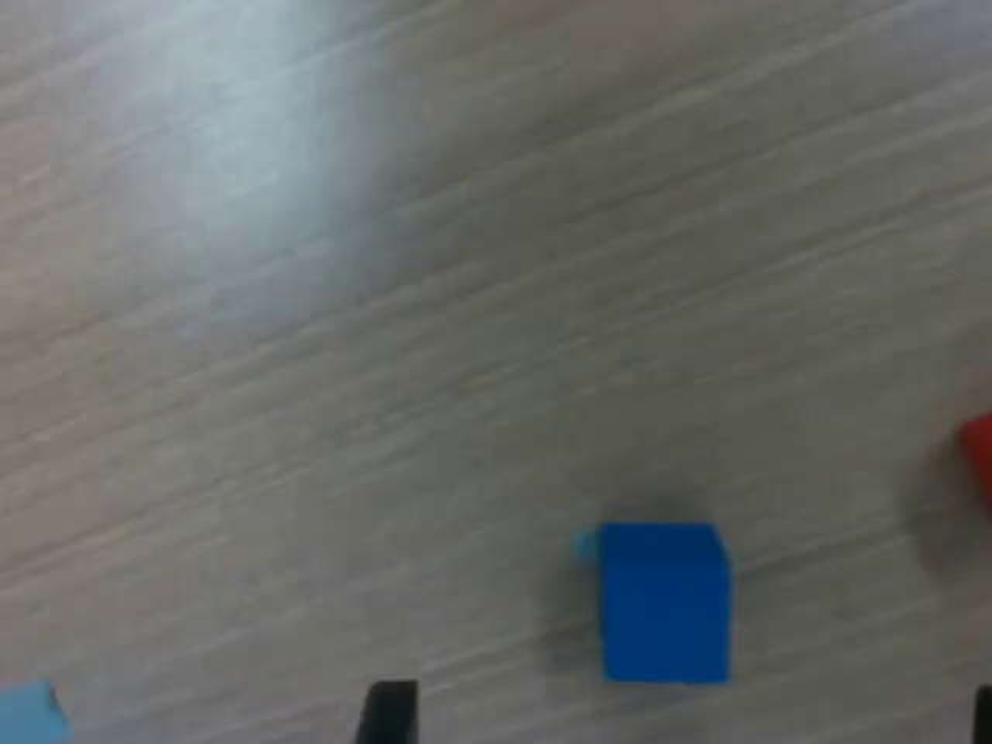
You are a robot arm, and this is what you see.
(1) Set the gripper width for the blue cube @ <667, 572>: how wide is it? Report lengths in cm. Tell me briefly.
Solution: The blue cube @ <667, 572> measures 2.6 centimeters across.
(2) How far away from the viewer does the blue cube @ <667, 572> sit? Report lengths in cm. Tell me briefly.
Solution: Seen from the camera, the blue cube @ <667, 572> lies at a depth of 19.3 centimeters.
